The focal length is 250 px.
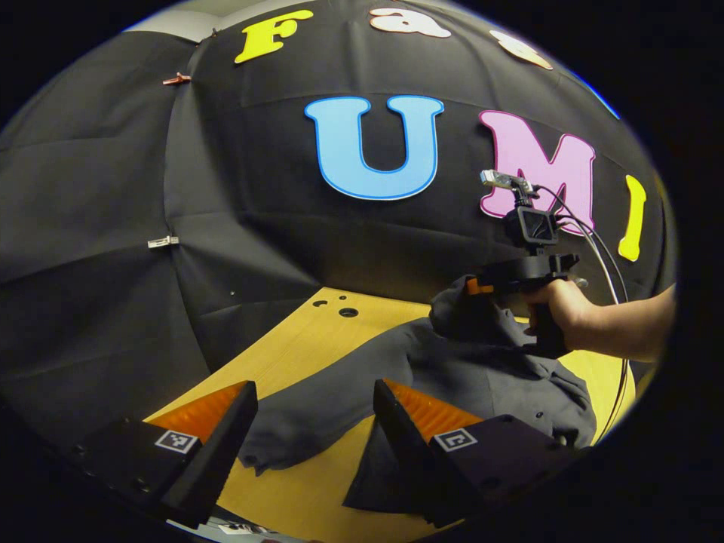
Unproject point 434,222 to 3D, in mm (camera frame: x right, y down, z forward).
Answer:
(181, -135, 561)

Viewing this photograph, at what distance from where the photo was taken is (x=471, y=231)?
546 mm

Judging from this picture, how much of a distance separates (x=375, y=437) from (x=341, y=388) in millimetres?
120

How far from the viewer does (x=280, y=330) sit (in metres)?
0.520

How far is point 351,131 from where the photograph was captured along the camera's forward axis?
1.609 ft

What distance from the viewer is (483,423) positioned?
0.258 ft

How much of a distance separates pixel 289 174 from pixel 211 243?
32.7cm

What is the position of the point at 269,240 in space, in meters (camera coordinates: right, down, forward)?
(-0.280, -0.111, 0.694)

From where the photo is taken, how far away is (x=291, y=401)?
316 millimetres

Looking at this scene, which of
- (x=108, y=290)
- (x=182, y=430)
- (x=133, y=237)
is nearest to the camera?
(x=182, y=430)

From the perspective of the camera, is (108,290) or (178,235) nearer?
(108,290)

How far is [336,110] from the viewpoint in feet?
1.534

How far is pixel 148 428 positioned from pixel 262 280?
2.299 ft

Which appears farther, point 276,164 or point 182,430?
point 276,164

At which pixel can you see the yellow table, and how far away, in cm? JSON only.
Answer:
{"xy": [284, 347], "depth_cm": 46.4}

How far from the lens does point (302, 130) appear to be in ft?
1.668

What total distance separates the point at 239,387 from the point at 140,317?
1.992 ft

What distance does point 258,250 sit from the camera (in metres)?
0.687
